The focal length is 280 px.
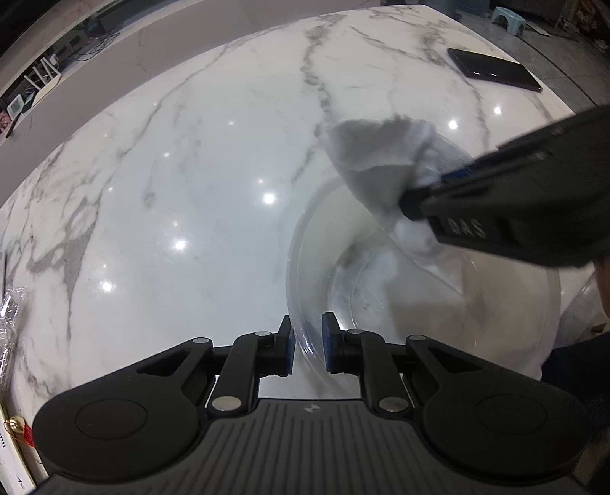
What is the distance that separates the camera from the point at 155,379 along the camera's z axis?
6.4cm

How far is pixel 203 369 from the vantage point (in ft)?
0.27

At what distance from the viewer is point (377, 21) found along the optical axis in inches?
14.80

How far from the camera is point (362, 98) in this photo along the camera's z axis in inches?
11.27

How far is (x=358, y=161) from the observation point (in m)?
0.14

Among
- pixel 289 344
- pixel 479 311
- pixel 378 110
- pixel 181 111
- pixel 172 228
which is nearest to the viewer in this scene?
pixel 289 344

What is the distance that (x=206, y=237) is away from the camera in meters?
0.23

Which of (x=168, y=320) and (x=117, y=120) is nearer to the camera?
(x=168, y=320)

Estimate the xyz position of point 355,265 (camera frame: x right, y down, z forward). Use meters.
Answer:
(0.034, 0.009, 0.213)

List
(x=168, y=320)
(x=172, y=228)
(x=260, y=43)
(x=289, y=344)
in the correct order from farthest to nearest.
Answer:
(x=260, y=43)
(x=172, y=228)
(x=168, y=320)
(x=289, y=344)

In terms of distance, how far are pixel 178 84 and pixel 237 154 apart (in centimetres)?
20.8

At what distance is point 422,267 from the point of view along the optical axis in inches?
8.09

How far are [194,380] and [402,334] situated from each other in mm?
156

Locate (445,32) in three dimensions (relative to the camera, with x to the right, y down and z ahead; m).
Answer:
(0.249, -0.409, 0.361)

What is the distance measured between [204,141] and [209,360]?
0.856 ft

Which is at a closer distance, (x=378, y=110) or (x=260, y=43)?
(x=378, y=110)

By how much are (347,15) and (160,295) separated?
1.801 feet

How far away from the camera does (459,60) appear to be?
0.30m

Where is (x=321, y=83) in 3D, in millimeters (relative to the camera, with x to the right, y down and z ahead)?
(13, -206, 301)

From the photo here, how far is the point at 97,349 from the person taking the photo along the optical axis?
0.20 m

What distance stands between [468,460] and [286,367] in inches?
3.02

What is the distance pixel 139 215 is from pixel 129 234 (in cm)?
2.3
